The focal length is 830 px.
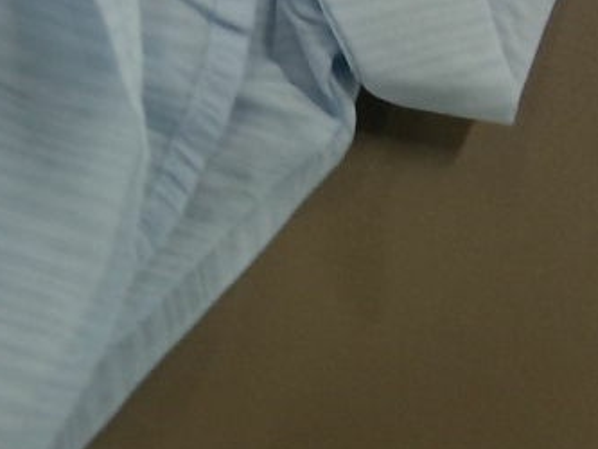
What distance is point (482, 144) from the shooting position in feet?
0.732

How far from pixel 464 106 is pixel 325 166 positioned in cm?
3.6

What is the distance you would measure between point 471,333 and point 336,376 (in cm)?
4.0

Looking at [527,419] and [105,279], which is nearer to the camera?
[105,279]

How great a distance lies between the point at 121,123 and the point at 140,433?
0.071 metres

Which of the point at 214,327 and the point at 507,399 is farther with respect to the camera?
the point at 507,399

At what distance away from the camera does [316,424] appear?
0.688 feet

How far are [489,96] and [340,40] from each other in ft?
0.132

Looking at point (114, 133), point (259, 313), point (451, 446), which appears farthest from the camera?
point (451, 446)

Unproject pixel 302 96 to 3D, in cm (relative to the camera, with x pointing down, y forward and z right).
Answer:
(-3.0, 19.5, 0.1)

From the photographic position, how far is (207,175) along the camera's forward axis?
0.190 m

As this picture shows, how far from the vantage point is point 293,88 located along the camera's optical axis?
194 mm

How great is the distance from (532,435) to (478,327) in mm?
34

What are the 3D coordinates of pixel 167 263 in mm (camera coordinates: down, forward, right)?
(9, 190, -30)

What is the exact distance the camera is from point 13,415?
0.580ft

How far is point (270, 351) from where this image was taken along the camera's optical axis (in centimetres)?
20.4

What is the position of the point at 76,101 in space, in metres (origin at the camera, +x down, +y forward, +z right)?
(-0.027, 0.176, -0.048)

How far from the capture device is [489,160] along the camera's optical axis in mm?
224

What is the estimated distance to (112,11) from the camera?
17.7 centimetres

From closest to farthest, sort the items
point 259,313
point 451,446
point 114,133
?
point 114,133 → point 259,313 → point 451,446

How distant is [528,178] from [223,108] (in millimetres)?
91

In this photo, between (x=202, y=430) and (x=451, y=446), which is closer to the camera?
(x=202, y=430)

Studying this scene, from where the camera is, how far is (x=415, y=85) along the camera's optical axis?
0.639 ft
